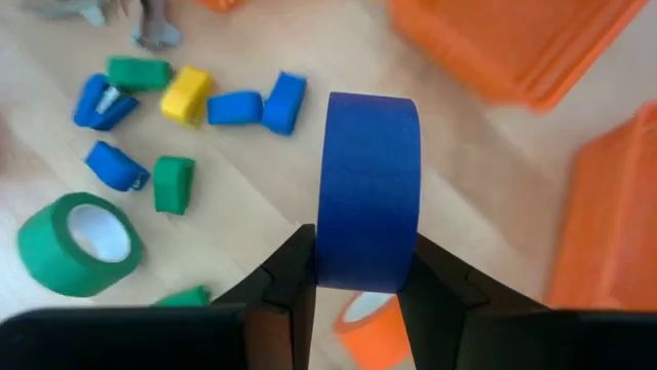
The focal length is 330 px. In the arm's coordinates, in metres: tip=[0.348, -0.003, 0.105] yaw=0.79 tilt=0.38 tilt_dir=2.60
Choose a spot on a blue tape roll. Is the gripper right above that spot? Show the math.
Blue tape roll: at (371, 190)
Spot straight below the gripper: (359, 241)
Gap right in the image ~ 0.002 m
Gap up in the image ~ 0.016 m
Image right, in the arm's axes = (cos(yaw), sin(yaw)) = (cos(0.79), sin(0.79)) = (0.704, 0.710)
Image up, in the arm's axes = (-sin(yaw), cos(yaw)) = (-0.710, 0.704)
Move = gap right * image right + gap up * image up = 0.002 * (0.704, 0.710) + 0.016 * (-0.710, 0.704) = (-0.010, 0.013) m
Target = tip + move = (0.348, -0.003) + (-0.010, 0.013) = (0.338, 0.010) m
Distance to move = sqrt((-0.010)**2 + 0.013**2) = 0.016 m
Lined up (within 0.02 m)? 0.016 < 0.02, so yes
